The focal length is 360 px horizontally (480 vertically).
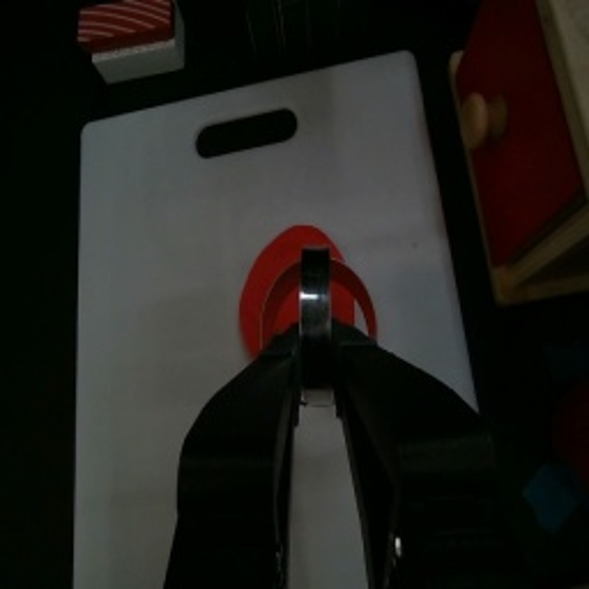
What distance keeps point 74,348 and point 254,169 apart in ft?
0.57

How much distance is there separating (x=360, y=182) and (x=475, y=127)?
3.35 inches

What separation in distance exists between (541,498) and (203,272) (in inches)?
9.87

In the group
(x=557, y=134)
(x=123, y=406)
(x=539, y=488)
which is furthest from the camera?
(x=123, y=406)

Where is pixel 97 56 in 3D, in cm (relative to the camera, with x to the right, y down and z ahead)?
(-16.3, -14.9, 29.7)

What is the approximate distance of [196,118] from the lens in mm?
299

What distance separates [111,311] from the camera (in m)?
0.28

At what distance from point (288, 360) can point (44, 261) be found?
275mm

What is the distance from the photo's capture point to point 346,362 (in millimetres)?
110

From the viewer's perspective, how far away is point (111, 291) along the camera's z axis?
0.28 m

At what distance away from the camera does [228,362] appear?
0.26m

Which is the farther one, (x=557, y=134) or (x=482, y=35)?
(x=482, y=35)

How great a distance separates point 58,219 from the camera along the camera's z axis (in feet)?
0.98

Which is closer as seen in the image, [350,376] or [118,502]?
[350,376]

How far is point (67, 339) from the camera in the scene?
0.906 ft

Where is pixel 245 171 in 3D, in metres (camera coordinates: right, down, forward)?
(-0.038, -0.073, 0.285)

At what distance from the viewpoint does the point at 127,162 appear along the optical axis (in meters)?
0.30

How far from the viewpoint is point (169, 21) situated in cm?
28.2

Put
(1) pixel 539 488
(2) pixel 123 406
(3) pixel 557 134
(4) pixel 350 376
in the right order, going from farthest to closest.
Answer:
(2) pixel 123 406 > (1) pixel 539 488 > (3) pixel 557 134 > (4) pixel 350 376

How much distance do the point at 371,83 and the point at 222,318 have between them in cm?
18.2

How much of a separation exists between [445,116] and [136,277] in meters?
0.26

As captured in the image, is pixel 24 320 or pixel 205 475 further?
pixel 24 320

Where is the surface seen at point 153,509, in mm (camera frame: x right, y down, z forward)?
(-96, 110, 244)
